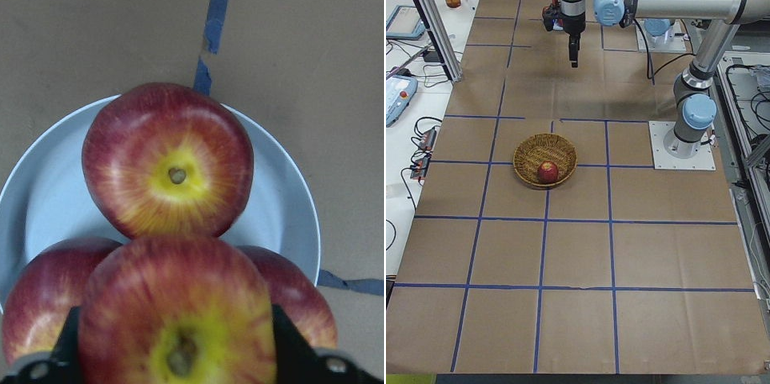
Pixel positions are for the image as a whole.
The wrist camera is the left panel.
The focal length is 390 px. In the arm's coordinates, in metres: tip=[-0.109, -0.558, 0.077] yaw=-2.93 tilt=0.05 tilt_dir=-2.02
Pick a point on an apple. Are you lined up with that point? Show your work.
Apple: at (177, 325)
Going straight down, the gripper lands at: (162, 270)
Error right in the picture ≈ -0.003 m
Error up in the picture ≈ 0.021 m (measured parallel to the ground, though from here the point appears below the landing spot)
Picture right, in the arm's axes = (cos(yaw), sin(yaw)) = (cos(-2.93), sin(-2.93)) = (-0.978, -0.210)
Picture up, in the arm's axes = (-sin(yaw), cos(yaw)) = (0.210, -0.978)
Move = error right * picture right + error up * picture up = -0.003 * (-0.978, -0.210) + 0.021 * (0.210, -0.978) = (0.007, -0.020) m
Target = tip + move = (-0.109, -0.558) + (0.007, -0.020) = (-0.102, -0.578) m
Length of the move = sqrt(0.007^2 + (-0.020)^2) = 0.021 m
Lined up (within 0.02 m)? 0.021 >= 0.02, so no
